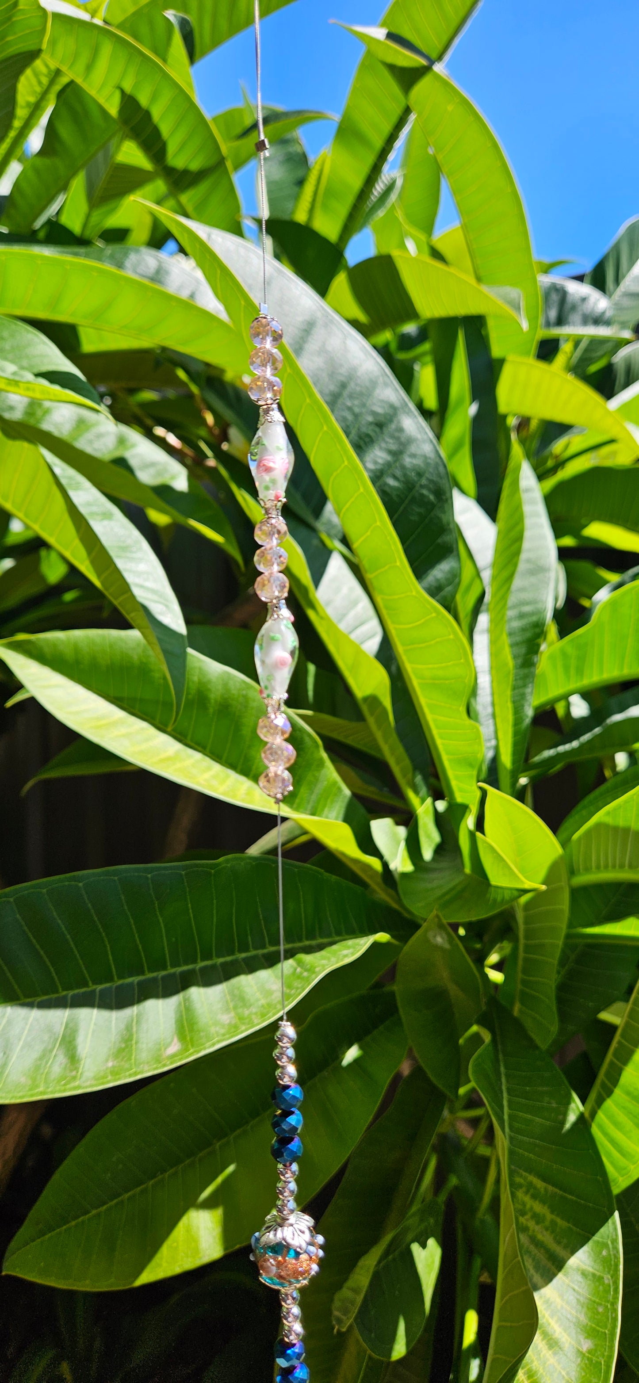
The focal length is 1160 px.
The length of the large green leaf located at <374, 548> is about 23.3 centimeters.
